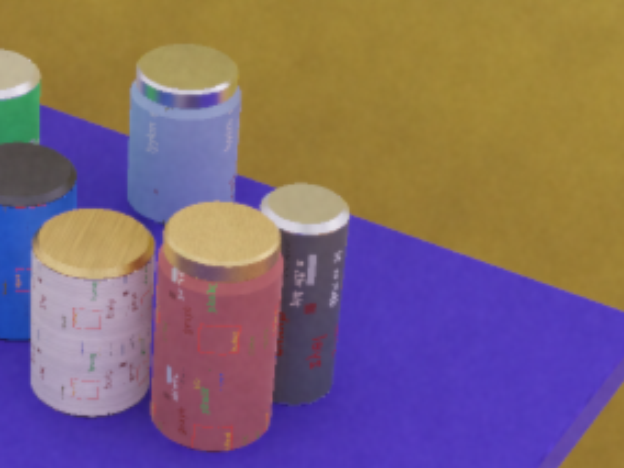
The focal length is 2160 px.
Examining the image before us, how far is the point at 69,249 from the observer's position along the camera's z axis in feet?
4.167

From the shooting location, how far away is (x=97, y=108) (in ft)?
6.398

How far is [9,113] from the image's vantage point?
1405mm

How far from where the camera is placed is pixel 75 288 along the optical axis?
49.52 inches

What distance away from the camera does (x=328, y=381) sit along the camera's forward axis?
4.405 ft
